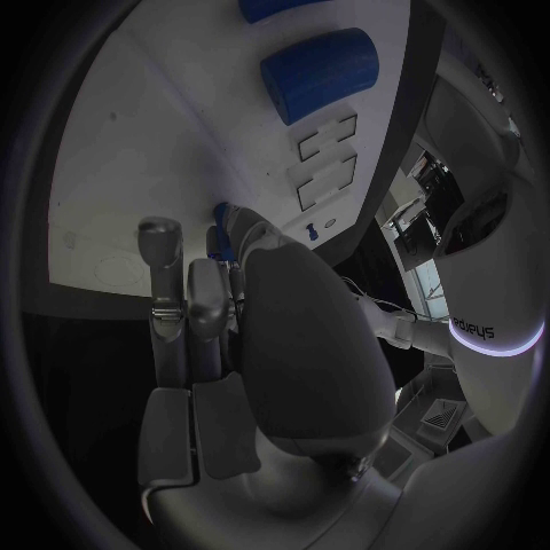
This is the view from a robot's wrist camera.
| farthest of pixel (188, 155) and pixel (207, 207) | Pixel (207, 207). |
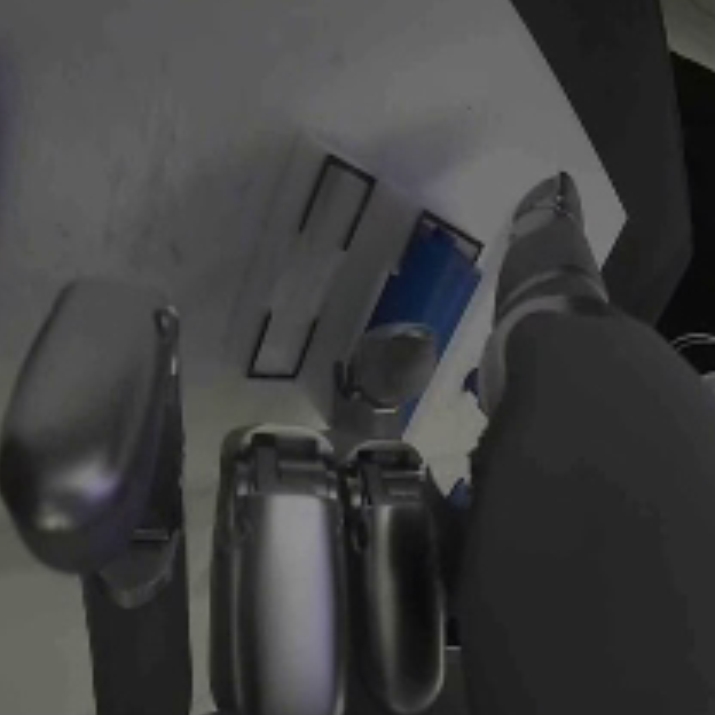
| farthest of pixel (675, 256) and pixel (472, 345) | Pixel (675, 256). |
